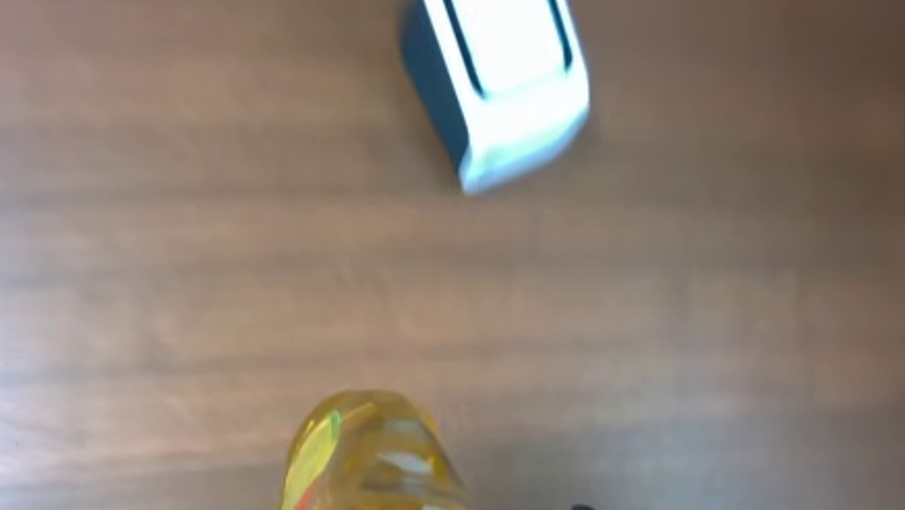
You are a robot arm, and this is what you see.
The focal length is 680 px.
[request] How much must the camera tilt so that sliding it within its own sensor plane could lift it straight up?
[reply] approx. 65 deg
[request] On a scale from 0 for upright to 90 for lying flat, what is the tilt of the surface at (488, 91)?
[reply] approx. 71 deg
